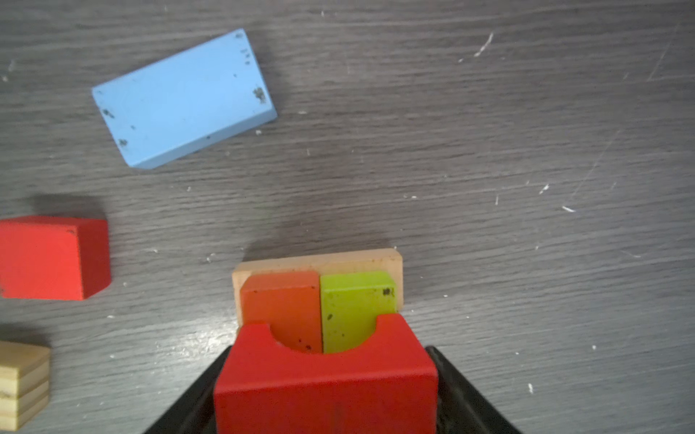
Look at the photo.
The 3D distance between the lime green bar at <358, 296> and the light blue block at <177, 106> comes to 3.8 in.
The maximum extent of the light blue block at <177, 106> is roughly 2.4 in.
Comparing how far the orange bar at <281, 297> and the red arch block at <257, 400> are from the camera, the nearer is the red arch block.
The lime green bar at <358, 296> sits 3.6 in from the camera.
